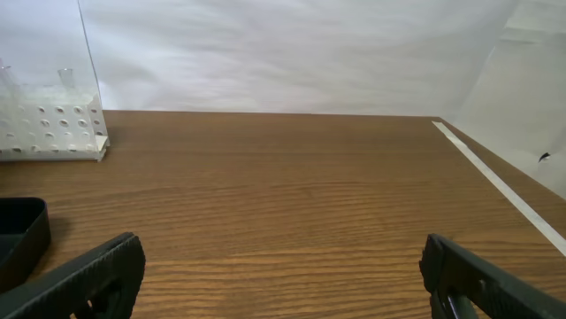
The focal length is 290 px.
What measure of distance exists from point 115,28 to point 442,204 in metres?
0.61

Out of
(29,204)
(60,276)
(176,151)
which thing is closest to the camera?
(60,276)

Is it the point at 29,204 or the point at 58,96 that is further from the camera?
the point at 58,96

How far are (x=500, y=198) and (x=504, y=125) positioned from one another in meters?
0.28

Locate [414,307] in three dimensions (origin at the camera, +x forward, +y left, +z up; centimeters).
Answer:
(28.0, -12.9, -14.1)

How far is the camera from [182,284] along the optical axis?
0.901 feet

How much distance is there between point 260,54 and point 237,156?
22.4 cm

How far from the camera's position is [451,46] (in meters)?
0.63

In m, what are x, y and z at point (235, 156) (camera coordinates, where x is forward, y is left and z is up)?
(0.479, 0.076, 0.010)

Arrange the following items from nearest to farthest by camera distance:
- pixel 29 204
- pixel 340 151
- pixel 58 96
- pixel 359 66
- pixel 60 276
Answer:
1. pixel 60 276
2. pixel 29 204
3. pixel 58 96
4. pixel 340 151
5. pixel 359 66

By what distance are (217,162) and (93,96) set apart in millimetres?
196

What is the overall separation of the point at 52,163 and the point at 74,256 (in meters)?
0.20

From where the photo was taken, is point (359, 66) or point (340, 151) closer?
point (340, 151)

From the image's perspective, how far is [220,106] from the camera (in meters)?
0.61

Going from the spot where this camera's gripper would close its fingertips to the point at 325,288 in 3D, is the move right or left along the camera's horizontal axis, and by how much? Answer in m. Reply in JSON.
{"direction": "right", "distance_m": 0.044}

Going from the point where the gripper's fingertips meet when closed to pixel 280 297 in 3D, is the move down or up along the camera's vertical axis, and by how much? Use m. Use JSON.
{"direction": "down", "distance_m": 0.098}

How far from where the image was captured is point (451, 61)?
25.62 inches

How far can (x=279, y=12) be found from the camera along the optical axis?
0.54m

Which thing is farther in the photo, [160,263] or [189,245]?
[189,245]

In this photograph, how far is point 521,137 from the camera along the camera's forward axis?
2.013 ft

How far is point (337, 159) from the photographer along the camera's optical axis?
1.659 feet

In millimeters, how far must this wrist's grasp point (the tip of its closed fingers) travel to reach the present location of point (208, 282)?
213

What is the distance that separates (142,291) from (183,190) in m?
0.15

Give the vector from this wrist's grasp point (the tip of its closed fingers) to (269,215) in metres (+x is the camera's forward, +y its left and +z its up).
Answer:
(0.269, 0.016, -0.037)

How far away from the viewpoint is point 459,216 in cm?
40.7

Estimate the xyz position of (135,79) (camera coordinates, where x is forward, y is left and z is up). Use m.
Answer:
(0.552, 0.280, 0.159)

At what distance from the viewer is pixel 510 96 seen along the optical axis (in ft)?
2.06
